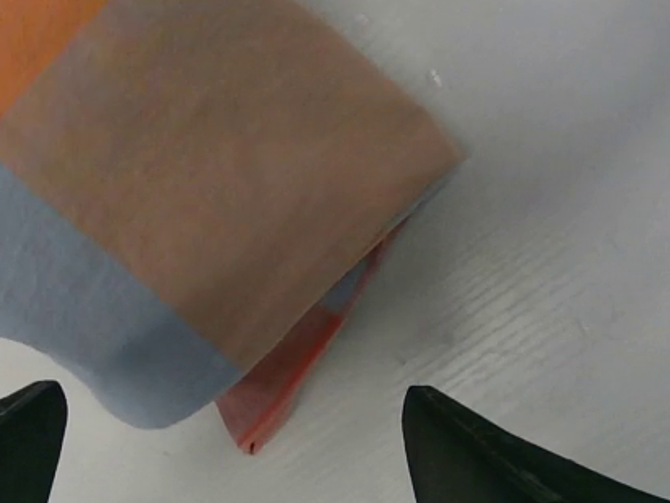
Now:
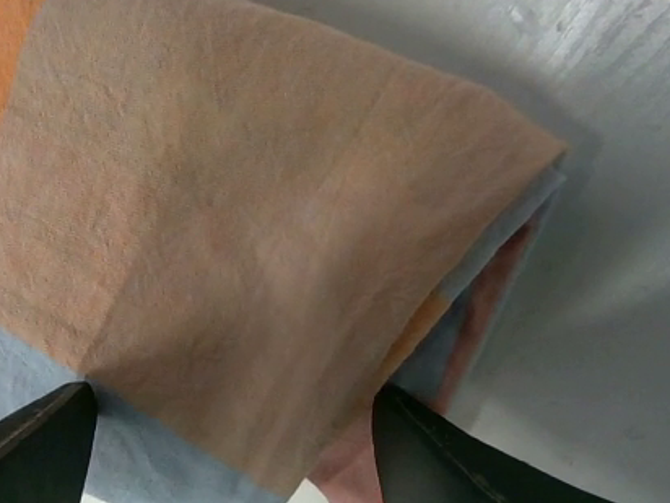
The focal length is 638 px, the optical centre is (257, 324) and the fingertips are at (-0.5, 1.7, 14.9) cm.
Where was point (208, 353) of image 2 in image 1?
[213, 247]
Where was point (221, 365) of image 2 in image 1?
[227, 261]
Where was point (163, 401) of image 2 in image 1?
[168, 280]
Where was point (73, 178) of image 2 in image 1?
[149, 81]
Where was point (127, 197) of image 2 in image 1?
[186, 109]
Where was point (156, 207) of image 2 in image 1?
[205, 123]
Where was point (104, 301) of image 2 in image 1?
[141, 187]
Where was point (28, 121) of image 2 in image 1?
[124, 23]
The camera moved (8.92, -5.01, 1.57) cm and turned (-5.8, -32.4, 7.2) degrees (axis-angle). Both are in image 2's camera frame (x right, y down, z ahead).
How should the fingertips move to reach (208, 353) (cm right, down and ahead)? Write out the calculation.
In image 1: (213, 247)
Lens distortion: small
Without the rotation = (213, 247) rotated by (5.8, 32.4, -7.2) degrees = (589, 146)
Parallax in x = 589 - 208 = 381 px
Pixels from centre = 589 - 257 = 332 px
Depth = (focal length * move right - pixels from centre * move ahead) / parallax = (638 * 8.92 - 332 * 1.57) / 381 = (5690.96 - 521.24) / 381 = 5169.72 / 381 = 13.6 cm
Right of the camera = (x - centre x) * depth / focal length = (208 - 257) * 13.6 / 638 = -1.0 cm
Down from the camera = (y - centre y) * depth / focal length = (353 - 324) * 13.6 / 638 = 0.6 cm
From the fingertips = (right, down, depth) - fingertips = (-1.0, 0.6, 13.6) - (-0.5, 1.7, 14.9) = (-0.5, -1.1, -1.3) cm
Between the fingers? maybe
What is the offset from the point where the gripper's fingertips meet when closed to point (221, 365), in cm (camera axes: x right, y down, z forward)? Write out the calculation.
In image 1: (227, 261)
Lens distortion: small
Without the rotation = (227, 261) rotated by (5.8, 32.4, -7.2) degrees = (609, 158)
Parallax in x = 609 - 221 = 388 px
Pixels from centre = 609 - 257 = 352 px
Depth = (focal length * move right - pixels from centre * move ahead) / parallax = (638 * 8.92 - 352 * 1.57) / 388 = (5690.96 - 552.64) / 388 = 5138.32 / 388 = 13.2 cm
Right of the camera = (x - centre x) * depth / focal length = (221 - 257) * 13.2 / 638 = -0.7 cm
Down from the camera = (y - centre y) * depth / focal length = (365 - 324) * 13.2 / 638 = 0.8 cm
From the fingertips = (right, down, depth) - fingertips = (-0.7, 0.8, 13.2) - (-0.5, 1.7, 14.9) = (-0.2, -0.9, -1.7) cm
Between the fingers? no
